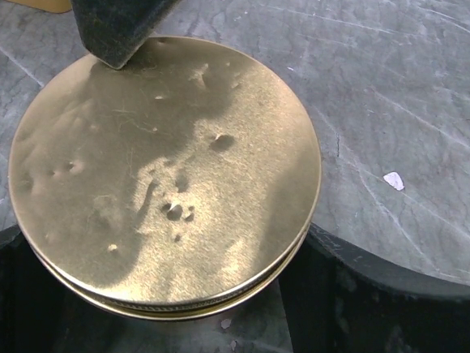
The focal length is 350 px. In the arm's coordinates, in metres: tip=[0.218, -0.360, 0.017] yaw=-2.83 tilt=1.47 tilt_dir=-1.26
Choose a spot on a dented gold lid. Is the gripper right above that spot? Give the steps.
Dented gold lid: pixel (164, 172)
Spot straight below the gripper: (176, 207)
Error right in the picture ≈ -0.002 m
Error up in the picture ≈ -0.020 m (measured in the arm's xy plane; from this camera angle, the point appears above the landing spot)
Picture right, in the arm's axes = (cos(yaw), sin(yaw)) = (cos(-2.83), sin(-2.83)) = (-0.952, -0.307)
Picture up, in the arm's axes = (-sin(yaw), cos(yaw)) = (0.307, -0.952)
Move = error right × picture right + error up × picture up = -0.002 × (-0.952, -0.307) + (-0.020) × (0.307, -0.952) = (-0.004, 0.020) m
Target = tip + move = (0.218, -0.360) + (-0.004, 0.020) = (0.214, -0.340) m
Length of the move = √((-0.004)² + 0.020²) = 0.02040 m
Lined up (within 0.02 m)? 0.02040 ≥ 0.02, so no
